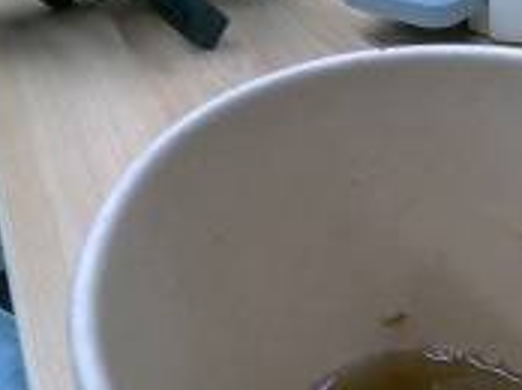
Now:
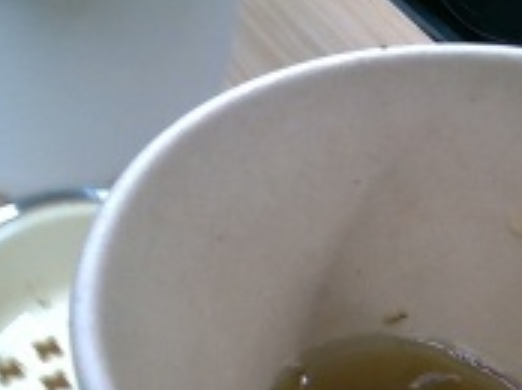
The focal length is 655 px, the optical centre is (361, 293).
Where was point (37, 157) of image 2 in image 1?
out of view
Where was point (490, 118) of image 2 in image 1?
moved
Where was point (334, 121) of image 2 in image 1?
moved
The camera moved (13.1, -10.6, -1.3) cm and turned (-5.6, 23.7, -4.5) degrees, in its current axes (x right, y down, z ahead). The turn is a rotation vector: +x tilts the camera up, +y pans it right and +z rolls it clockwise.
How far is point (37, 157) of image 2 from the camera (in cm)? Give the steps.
In image 1: out of view, so can't triangulate
Estimated depth ≈ 30.6 cm
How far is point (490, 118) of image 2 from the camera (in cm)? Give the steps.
In image 1: it moved, so can't triangulate
Estimated depth ≈ 9.7 cm
